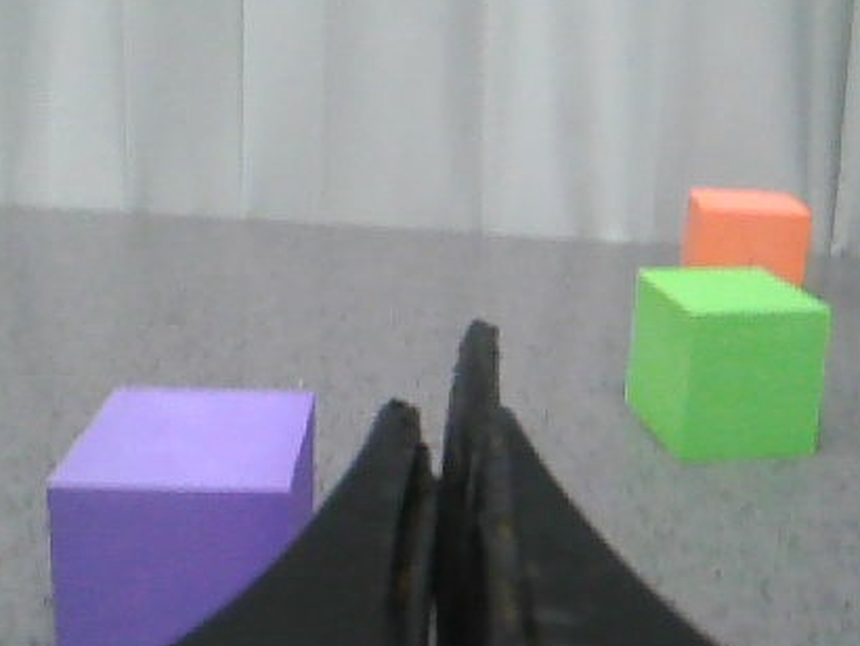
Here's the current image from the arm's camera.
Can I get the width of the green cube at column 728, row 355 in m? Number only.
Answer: 0.081
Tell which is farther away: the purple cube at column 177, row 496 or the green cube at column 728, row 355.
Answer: green cube
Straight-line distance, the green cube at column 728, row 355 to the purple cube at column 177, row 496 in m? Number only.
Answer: 0.234
